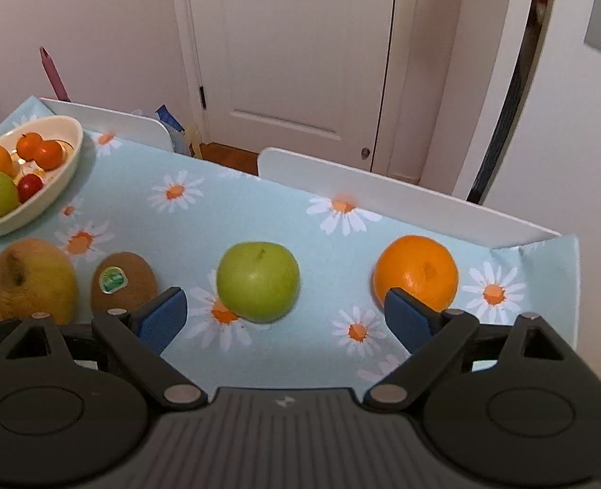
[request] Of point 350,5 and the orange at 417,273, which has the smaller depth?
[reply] the orange at 417,273
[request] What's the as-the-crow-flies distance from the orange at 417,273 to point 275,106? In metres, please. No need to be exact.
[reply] 1.23 m
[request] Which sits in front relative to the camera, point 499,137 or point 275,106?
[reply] point 499,137
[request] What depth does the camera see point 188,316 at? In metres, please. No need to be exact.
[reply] 0.23 m
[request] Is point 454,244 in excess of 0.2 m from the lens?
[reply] yes
